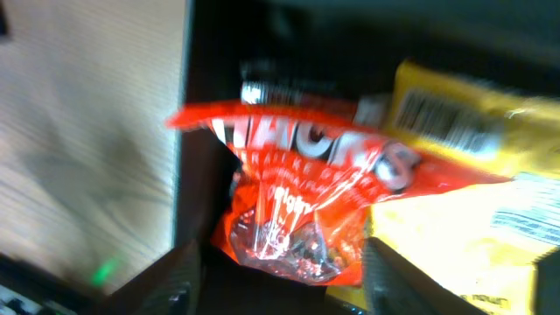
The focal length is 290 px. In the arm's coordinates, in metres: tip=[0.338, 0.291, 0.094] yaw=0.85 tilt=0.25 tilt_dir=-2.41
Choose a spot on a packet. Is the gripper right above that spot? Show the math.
Packet: pixel (325, 167)
Going straight down, the gripper lands at: (303, 189)
Error right in the image ≈ 0.011 m
Error up in the image ≈ 0.013 m
Image right, in the arm's axes = (cos(yaw), sin(yaw)) = (cos(0.85), sin(0.85)) = (0.660, 0.751)
Image up, in the arm's axes = (-sin(yaw), cos(yaw)) = (-0.751, 0.660)
Move = error right × image right + error up × image up = 0.011 × (0.660, 0.751) + 0.013 × (-0.751, 0.660) = (-0.003, 0.017) m
Target = tip + move = (0.338, 0.291) + (-0.003, 0.017) = (0.335, 0.308) m
Distance to move = √((-0.003)² + 0.017²) = 0.017 m
Lined up (within 0.02 m)? 0.017 < 0.02, so yes
